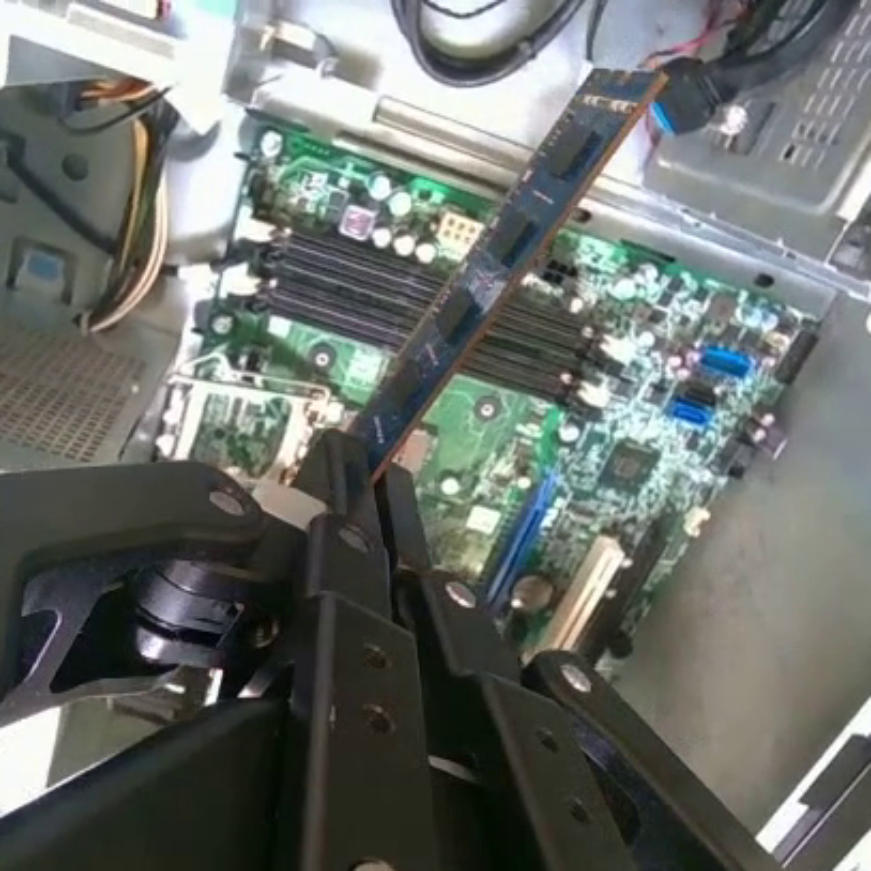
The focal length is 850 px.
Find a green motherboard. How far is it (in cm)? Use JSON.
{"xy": [619, 452], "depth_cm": 37.4}
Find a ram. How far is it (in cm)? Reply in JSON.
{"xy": [501, 270], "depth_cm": 14.8}
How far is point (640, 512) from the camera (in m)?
0.390
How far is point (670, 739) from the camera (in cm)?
38.0
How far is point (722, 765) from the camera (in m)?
0.343
